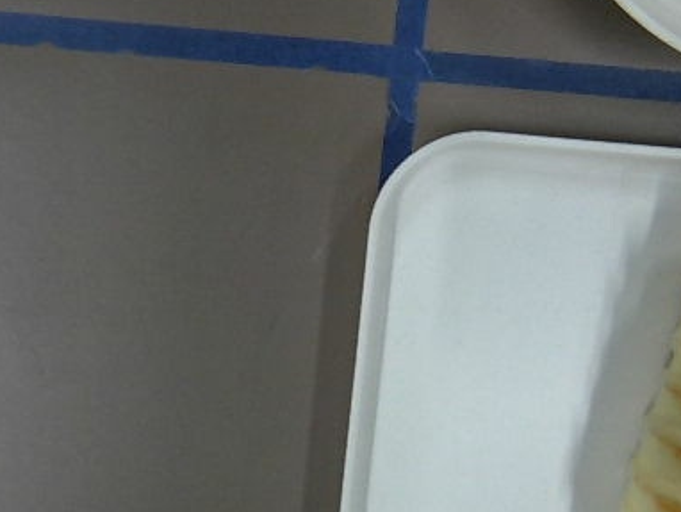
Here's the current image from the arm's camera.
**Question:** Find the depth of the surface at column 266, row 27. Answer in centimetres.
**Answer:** The depth is 26.5 cm.

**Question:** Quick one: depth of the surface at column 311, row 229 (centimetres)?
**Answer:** Its depth is about 27.8 cm.

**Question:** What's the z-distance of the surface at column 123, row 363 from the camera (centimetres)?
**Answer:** Close to 27.9 cm.

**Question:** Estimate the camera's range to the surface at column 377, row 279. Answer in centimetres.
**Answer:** Maybe 28.0 cm.

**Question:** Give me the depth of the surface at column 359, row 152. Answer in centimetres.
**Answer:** It's 27.6 cm away.

